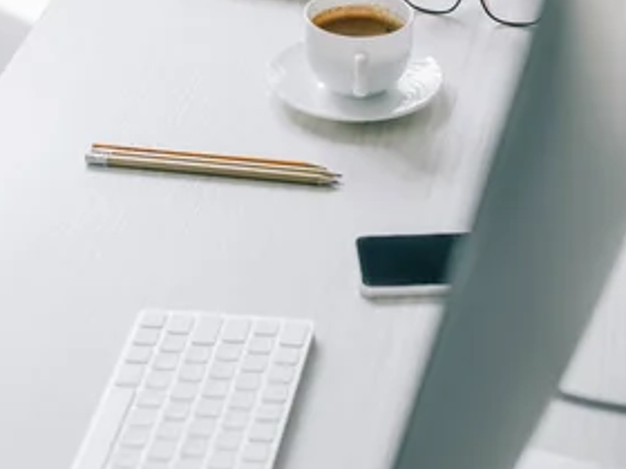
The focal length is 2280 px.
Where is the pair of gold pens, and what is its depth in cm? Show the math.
Position in the image: (209, 164)
Edge pixels: (86, 155), (340, 177)
Span in pixels = sqrt((340 - 86)**2 + (177 - 155)**2) = 255 px
True span ~ 19.2 cm
Depth = focal length * true span / span in pixels = 2280 * 19.2 / 255 = 171.7 cm
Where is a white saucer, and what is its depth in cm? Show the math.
Position in the image: (347, 108)
Edge pixels: (271, 85), (434, 94)
Span in pixels = sqrt((434 - 271)**2 + (94 - 85)**2) = 163 px
True span ~ 12.9 cm
Depth = focal length * true span / span in pixels = 2280 * 12.9 / 163 = 180.4 cm
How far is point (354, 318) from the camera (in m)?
1.575
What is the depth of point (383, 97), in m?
1.793
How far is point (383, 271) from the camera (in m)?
1.610
